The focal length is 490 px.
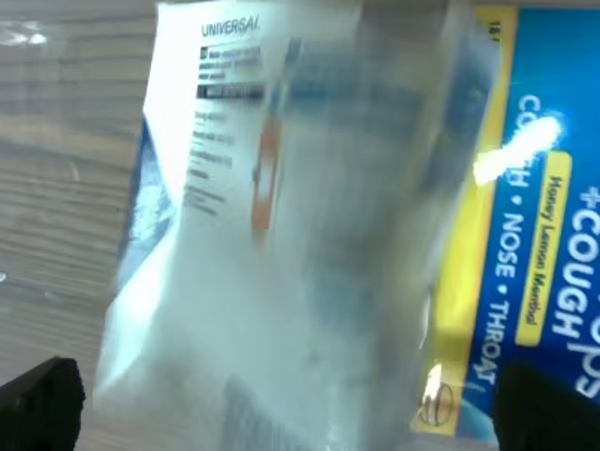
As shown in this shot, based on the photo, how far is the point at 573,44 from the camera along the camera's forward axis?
10.0cm

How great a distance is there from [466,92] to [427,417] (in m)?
0.086

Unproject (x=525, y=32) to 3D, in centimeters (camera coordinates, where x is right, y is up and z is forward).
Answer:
(4.7, 4.0, 10.1)

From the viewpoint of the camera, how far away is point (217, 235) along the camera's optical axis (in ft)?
0.426

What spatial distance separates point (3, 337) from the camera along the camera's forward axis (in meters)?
0.216

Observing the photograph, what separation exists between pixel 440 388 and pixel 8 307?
0.603 feet

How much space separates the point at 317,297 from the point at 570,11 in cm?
8.4

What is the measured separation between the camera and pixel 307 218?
0.120 metres

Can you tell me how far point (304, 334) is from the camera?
130 millimetres

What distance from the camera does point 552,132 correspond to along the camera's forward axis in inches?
4.16

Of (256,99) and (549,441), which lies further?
(256,99)

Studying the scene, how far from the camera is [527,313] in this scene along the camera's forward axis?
11.9 centimetres

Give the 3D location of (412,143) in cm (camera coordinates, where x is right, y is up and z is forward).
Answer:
(2.5, 1.9, 11.1)

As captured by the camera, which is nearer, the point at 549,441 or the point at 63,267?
the point at 549,441

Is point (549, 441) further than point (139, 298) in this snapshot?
No

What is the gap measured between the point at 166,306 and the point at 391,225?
70 mm

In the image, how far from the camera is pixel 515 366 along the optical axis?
9.0cm

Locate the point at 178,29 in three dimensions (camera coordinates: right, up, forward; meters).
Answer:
(-0.031, 0.050, 0.120)

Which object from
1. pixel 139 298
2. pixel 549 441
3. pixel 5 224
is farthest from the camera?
pixel 5 224

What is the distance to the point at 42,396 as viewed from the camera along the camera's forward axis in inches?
3.18

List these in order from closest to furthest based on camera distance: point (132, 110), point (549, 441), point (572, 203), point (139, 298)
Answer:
point (549, 441), point (572, 203), point (139, 298), point (132, 110)

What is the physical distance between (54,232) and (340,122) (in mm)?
136
